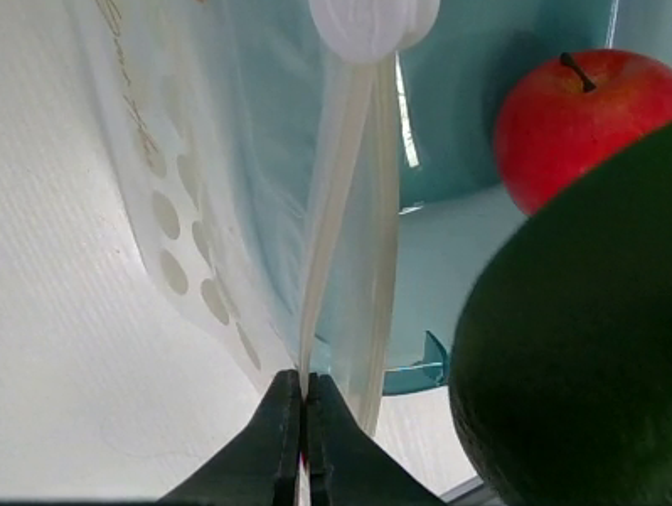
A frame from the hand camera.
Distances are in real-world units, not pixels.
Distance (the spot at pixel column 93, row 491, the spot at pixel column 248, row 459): 26 cm.
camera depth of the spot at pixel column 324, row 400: 12 cm.
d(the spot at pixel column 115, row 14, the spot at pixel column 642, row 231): 19 cm.
